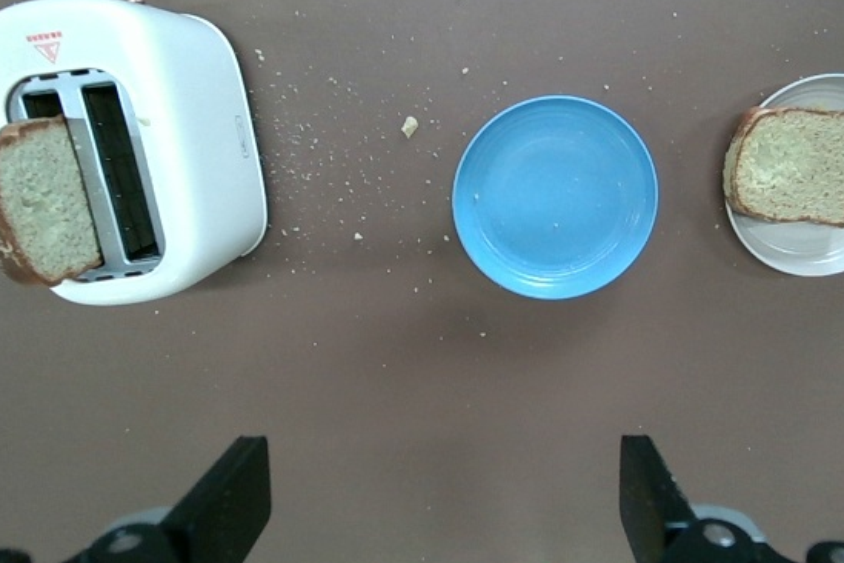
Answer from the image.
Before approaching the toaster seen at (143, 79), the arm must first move 8.9 inches to the left and 5.5 inches up.
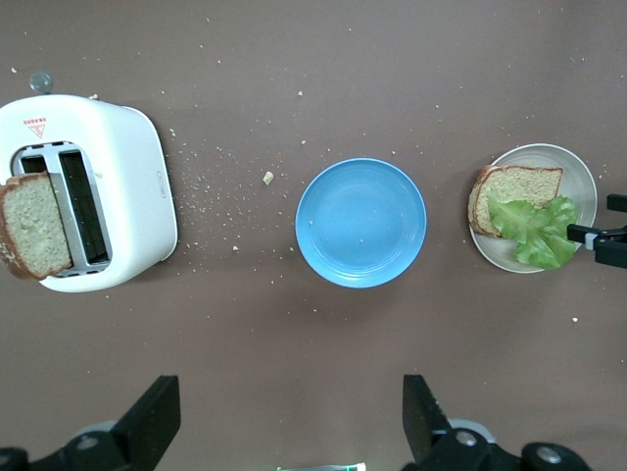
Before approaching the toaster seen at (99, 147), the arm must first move 8.9 inches to the left and 5.5 inches up.
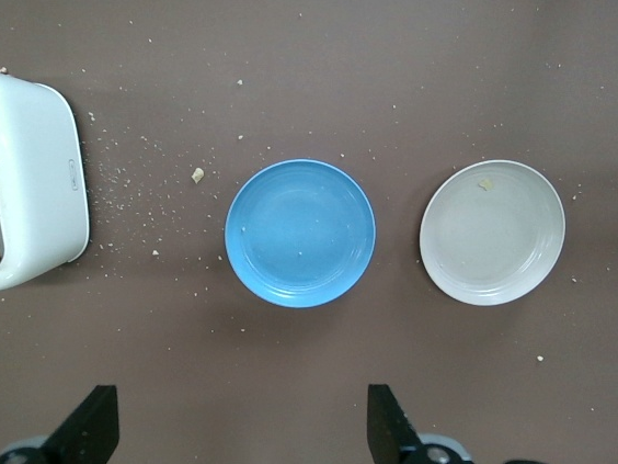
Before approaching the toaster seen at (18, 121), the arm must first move 9.4 inches to the left and 5.9 inches up.
